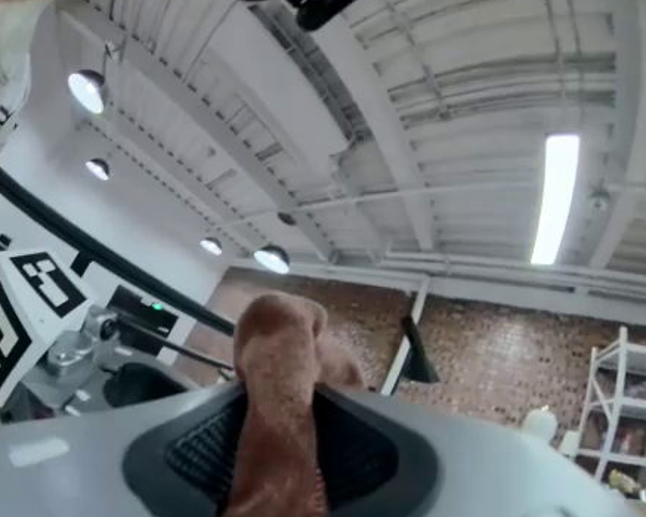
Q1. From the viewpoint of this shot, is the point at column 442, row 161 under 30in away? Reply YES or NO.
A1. NO

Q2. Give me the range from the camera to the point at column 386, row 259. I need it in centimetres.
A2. 322.4cm

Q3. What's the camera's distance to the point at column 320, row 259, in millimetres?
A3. 4568mm

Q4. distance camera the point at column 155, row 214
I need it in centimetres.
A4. 445.5cm

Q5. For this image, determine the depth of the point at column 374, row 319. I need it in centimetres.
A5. 316.4cm

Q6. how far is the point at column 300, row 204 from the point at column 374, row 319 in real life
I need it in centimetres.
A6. 209.9cm

